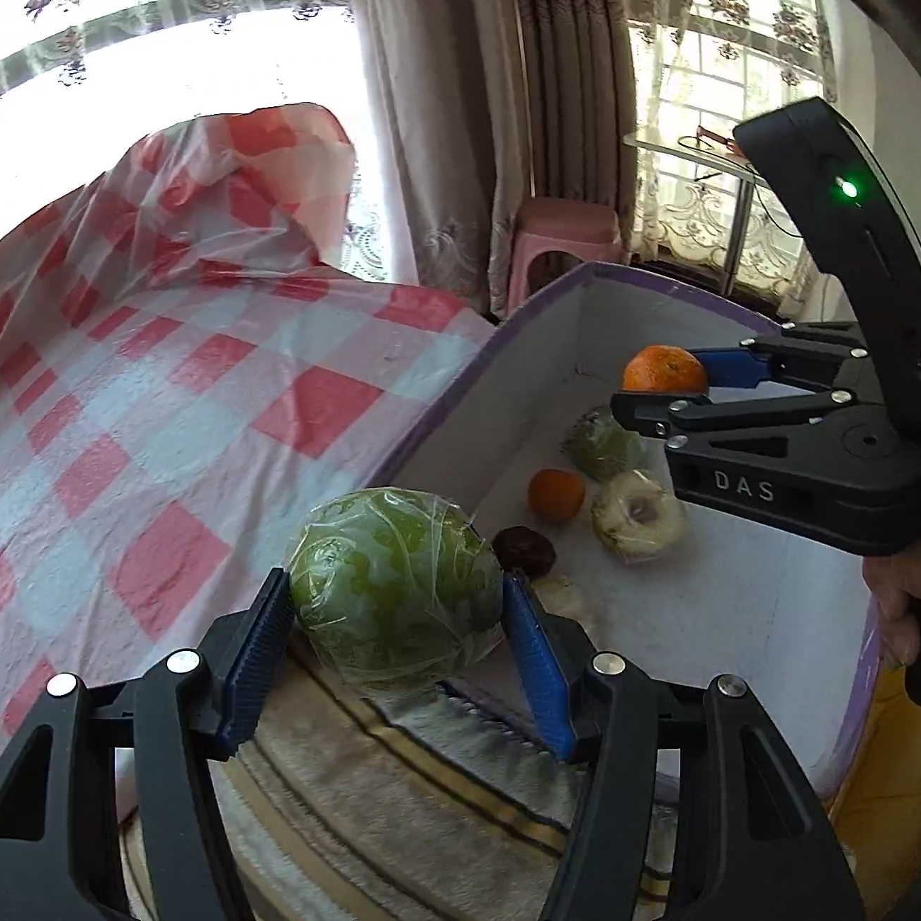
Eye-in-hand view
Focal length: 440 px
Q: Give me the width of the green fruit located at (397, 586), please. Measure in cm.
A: 5.2
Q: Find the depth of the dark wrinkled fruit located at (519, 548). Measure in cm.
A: 25.1
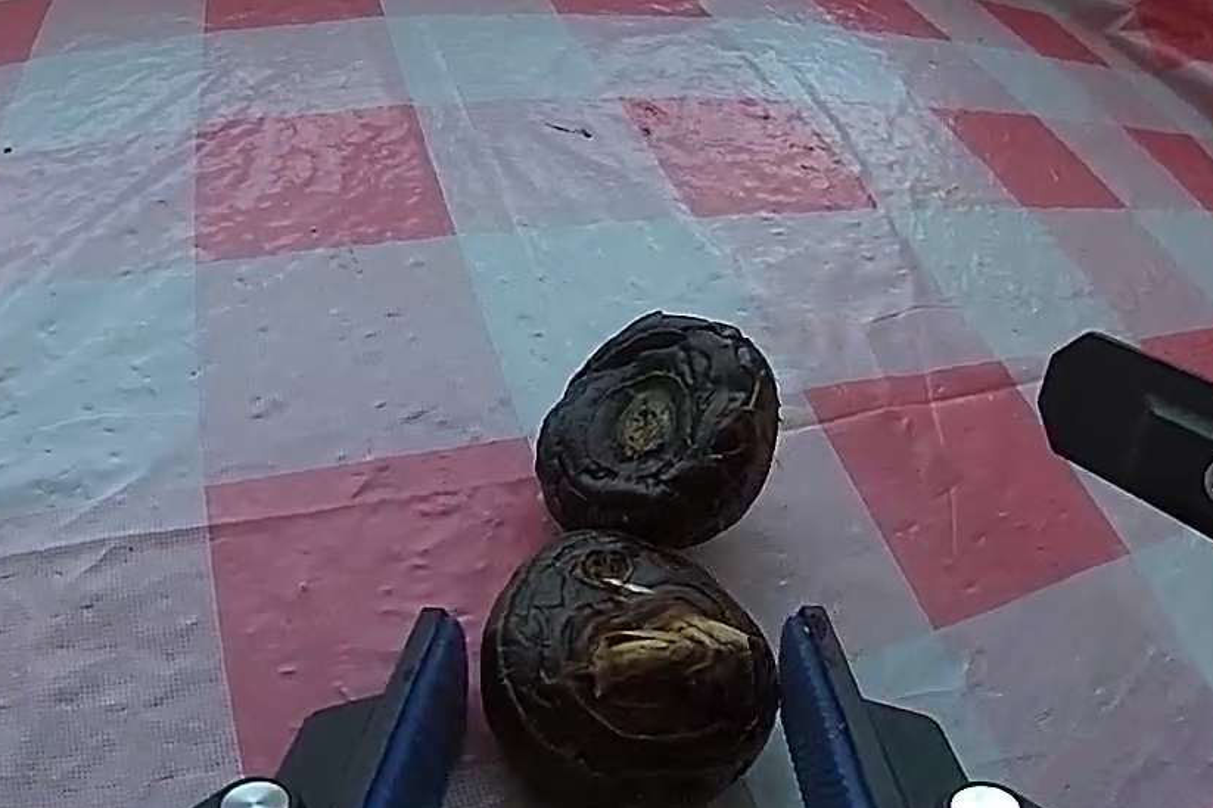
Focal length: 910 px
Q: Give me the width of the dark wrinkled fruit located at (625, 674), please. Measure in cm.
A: 3.9
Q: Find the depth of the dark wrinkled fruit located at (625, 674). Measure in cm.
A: 10.6
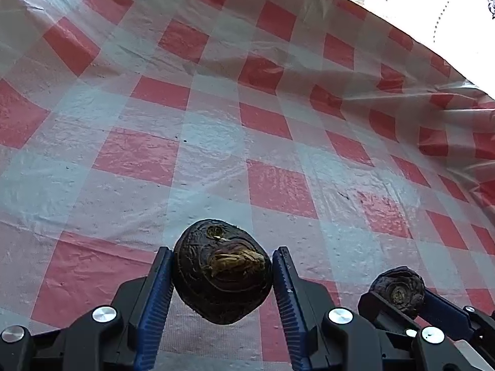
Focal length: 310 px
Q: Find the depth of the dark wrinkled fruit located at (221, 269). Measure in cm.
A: 10.5
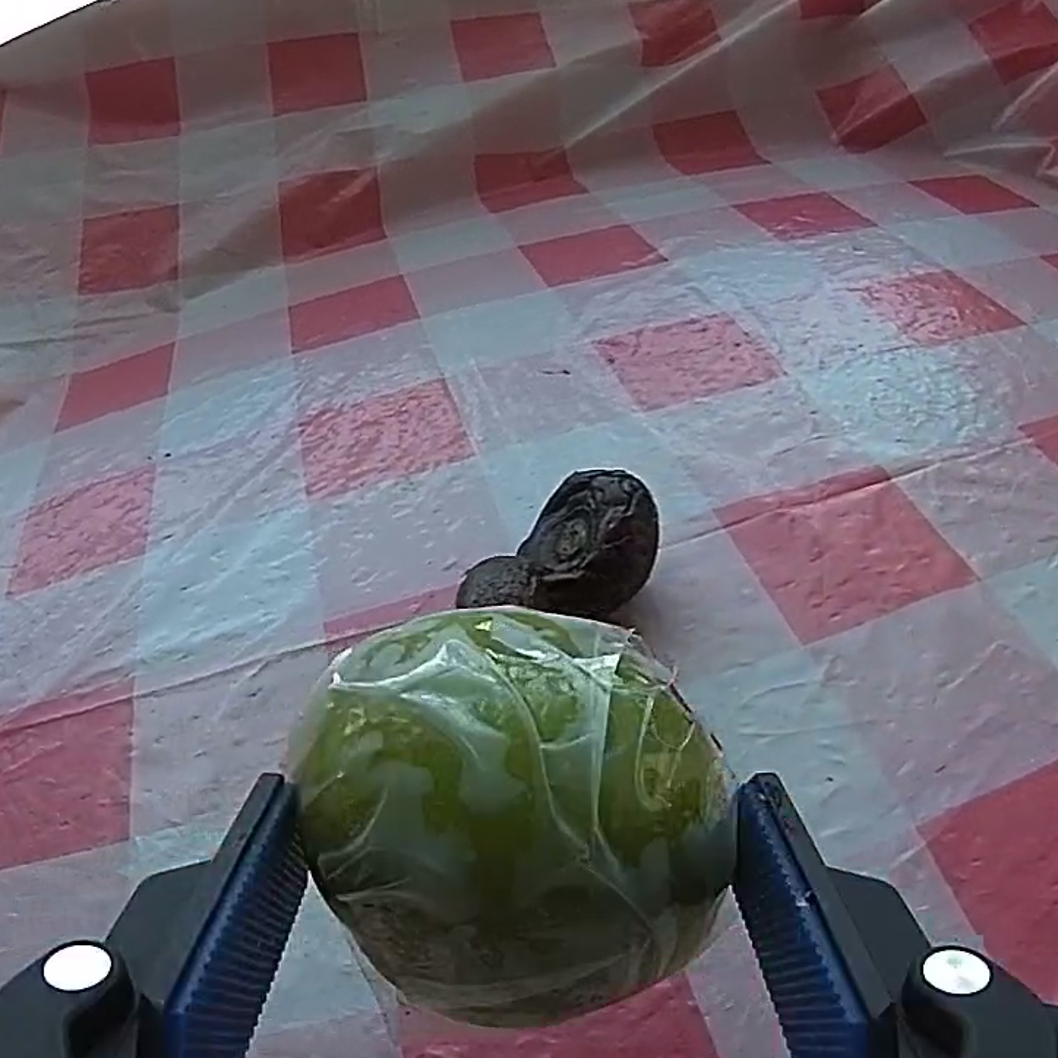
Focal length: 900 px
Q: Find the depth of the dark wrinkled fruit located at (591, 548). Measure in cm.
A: 21.6
